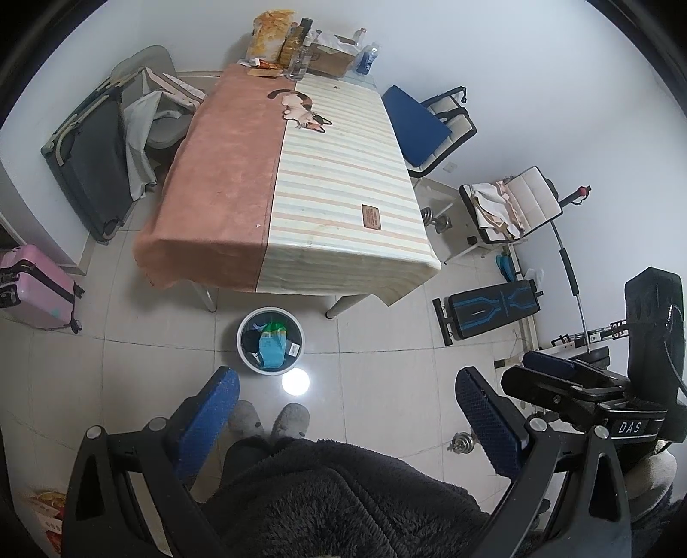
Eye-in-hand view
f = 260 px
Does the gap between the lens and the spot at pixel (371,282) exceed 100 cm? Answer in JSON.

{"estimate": false}

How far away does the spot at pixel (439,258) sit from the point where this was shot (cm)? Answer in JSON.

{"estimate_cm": 174.4}

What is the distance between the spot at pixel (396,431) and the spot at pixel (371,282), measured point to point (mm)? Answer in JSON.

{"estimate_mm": 893}

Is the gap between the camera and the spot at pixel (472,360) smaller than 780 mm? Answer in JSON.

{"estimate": false}

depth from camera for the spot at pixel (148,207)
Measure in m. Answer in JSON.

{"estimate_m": 1.078}

